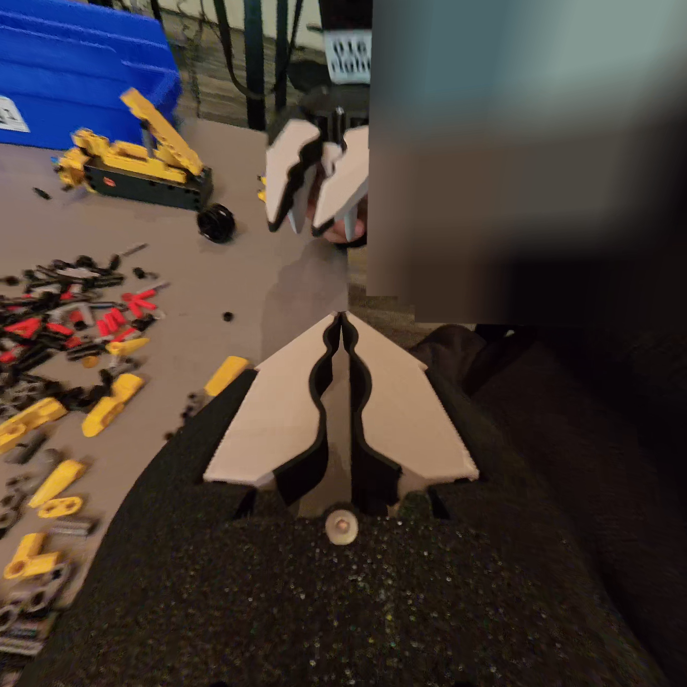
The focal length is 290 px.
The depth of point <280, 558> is 4.8 cm.
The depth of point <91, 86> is 29.5 cm.
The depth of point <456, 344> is 41.2 cm.
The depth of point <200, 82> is 285.7 cm.
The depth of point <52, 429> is 16.0 cm.
